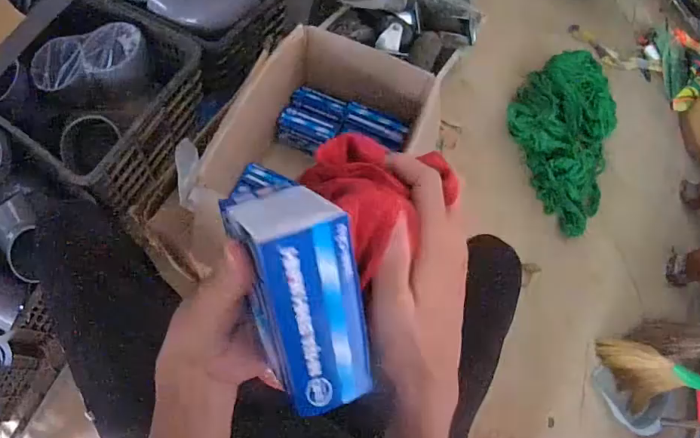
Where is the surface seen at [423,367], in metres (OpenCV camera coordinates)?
(0.043, 0.081, 0.251)

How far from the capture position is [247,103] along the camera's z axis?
2.124 ft

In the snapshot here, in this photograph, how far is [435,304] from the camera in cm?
25.8

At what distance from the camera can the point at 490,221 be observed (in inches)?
50.44

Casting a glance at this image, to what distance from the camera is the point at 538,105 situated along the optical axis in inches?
51.85

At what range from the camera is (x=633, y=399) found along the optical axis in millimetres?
1166

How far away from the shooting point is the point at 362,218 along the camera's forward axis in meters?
0.217

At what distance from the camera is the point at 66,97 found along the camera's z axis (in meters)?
0.753

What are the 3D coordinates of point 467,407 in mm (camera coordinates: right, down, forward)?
(152, 225, 530)

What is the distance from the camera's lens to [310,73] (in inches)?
30.61

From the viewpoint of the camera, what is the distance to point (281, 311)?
0.194m

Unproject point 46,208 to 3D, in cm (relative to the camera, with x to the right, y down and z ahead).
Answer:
(-51.2, -3.3, 67.5)
